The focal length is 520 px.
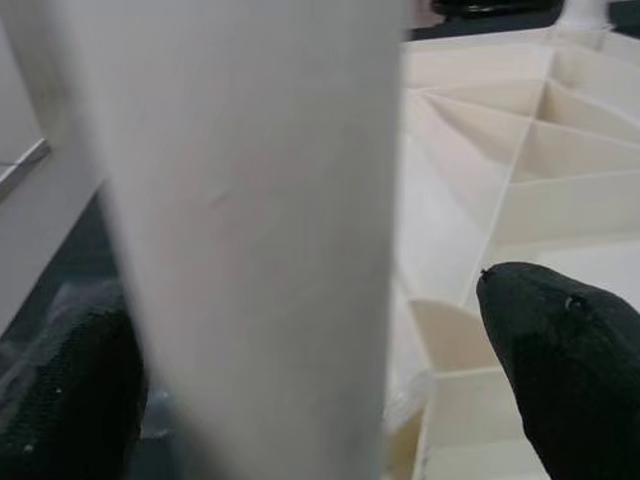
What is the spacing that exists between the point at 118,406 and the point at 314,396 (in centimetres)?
2.7

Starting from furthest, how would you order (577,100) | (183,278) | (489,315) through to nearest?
(577,100) → (489,315) → (183,278)

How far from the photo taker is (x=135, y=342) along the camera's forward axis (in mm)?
76

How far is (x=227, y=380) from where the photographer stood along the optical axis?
68 mm

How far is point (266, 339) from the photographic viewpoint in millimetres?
65

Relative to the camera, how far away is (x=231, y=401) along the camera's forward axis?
7.0cm

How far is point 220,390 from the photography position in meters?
0.070

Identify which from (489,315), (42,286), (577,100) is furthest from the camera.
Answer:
(577,100)

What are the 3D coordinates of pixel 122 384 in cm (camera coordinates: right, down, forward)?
(-2.8, 2.0, 7.2)

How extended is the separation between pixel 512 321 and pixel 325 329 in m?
0.037

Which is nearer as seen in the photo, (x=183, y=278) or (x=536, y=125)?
(x=183, y=278)

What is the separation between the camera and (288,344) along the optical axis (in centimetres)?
6.6

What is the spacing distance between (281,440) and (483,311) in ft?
0.160

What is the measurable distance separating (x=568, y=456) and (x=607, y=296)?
0.075 feet

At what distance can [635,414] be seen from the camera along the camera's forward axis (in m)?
0.064

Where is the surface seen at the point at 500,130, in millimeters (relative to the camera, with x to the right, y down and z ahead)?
(114, -69, 340)

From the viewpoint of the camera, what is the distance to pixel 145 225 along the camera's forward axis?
2.57 inches

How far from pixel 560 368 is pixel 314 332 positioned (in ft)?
0.117

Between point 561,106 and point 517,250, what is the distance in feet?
0.604

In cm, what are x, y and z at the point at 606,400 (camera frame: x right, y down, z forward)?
(3.6, 2.0, 6.8)

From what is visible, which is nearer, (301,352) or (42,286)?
(301,352)

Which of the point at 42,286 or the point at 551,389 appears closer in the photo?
the point at 551,389

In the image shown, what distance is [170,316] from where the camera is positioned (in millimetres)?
68
